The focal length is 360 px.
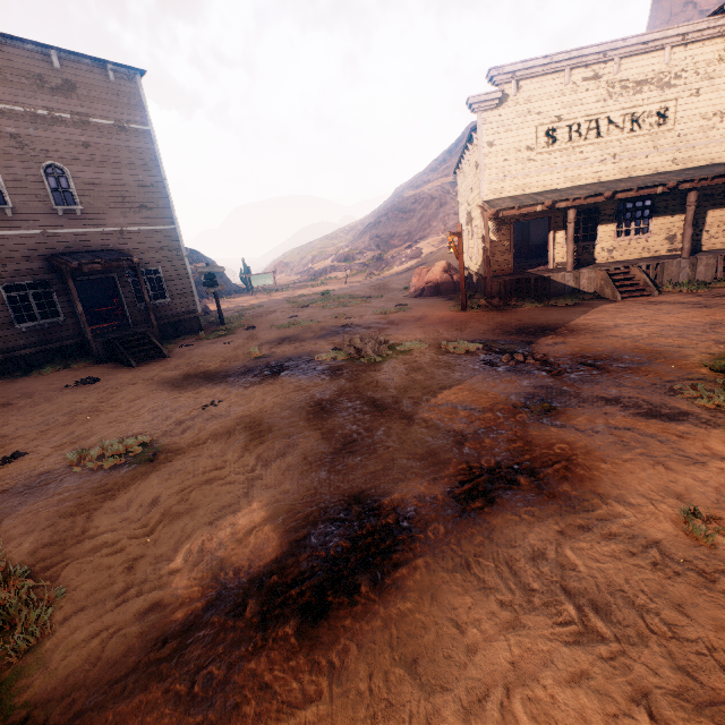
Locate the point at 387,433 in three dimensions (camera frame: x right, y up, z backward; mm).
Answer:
(407, -1130, -5785)

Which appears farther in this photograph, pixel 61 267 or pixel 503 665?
pixel 61 267

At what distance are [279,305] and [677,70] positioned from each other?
22.6m

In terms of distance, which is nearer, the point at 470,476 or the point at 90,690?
the point at 90,690

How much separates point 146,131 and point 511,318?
16862 millimetres

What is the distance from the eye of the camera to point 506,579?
3053 millimetres

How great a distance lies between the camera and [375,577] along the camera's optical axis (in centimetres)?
326

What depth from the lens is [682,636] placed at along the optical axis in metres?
2.47

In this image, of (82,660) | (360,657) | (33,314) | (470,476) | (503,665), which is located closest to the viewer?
(503,665)

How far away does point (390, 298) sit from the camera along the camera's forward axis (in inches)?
861

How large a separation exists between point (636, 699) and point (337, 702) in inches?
72.1

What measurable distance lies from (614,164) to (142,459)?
1885 cm

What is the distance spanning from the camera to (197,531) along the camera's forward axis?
412 cm

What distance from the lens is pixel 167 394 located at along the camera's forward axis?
29.9 ft

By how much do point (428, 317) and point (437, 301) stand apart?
13.2ft

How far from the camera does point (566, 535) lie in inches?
135

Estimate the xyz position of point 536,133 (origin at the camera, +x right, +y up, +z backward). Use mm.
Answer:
(7053, 9304, -14703)

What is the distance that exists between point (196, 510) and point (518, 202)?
14.7 m

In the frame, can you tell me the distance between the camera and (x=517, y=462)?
15.0 feet

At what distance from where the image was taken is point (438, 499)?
162 inches

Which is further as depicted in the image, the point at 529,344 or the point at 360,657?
the point at 529,344

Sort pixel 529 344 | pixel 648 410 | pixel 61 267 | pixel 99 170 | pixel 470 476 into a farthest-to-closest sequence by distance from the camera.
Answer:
pixel 99 170
pixel 61 267
pixel 529 344
pixel 648 410
pixel 470 476

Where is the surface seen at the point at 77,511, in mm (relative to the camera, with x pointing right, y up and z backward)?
(-3709, -1939, -4719)
